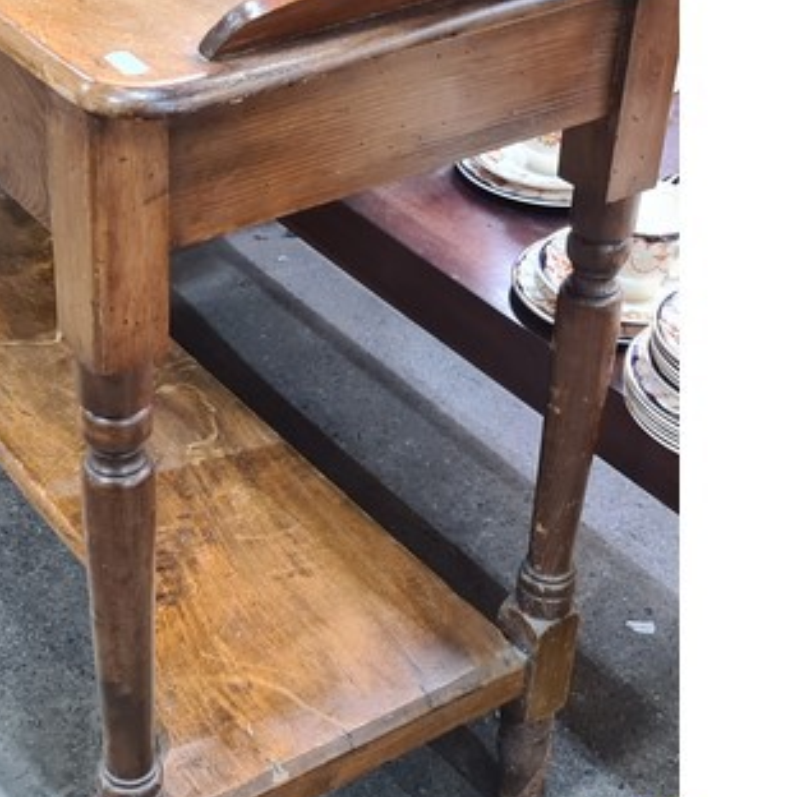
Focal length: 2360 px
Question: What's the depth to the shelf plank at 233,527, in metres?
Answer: Maybe 2.170 metres.

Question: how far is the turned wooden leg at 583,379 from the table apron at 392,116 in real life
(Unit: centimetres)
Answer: About 38.5 centimetres apart.

